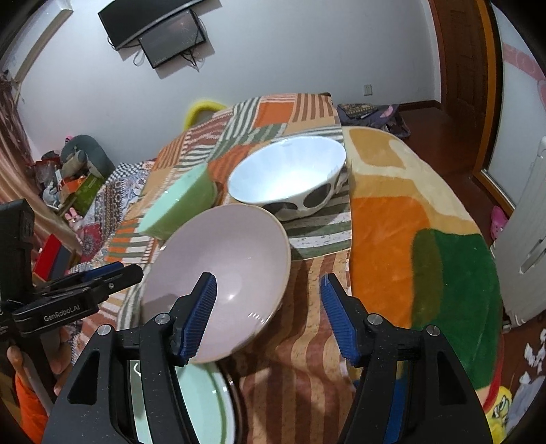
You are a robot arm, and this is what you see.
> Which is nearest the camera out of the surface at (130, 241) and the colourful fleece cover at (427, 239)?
The nearer one is the colourful fleece cover at (427, 239).
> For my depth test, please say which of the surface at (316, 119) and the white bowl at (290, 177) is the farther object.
The more distant is the surface at (316, 119).
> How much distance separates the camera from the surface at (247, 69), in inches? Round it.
I'd say 44 in.
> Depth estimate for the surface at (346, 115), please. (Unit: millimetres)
Roughly 1200 mm from the viewpoint.
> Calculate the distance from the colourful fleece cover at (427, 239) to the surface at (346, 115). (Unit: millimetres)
It comes to 1334 mm.
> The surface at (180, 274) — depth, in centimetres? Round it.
22 cm from the camera.
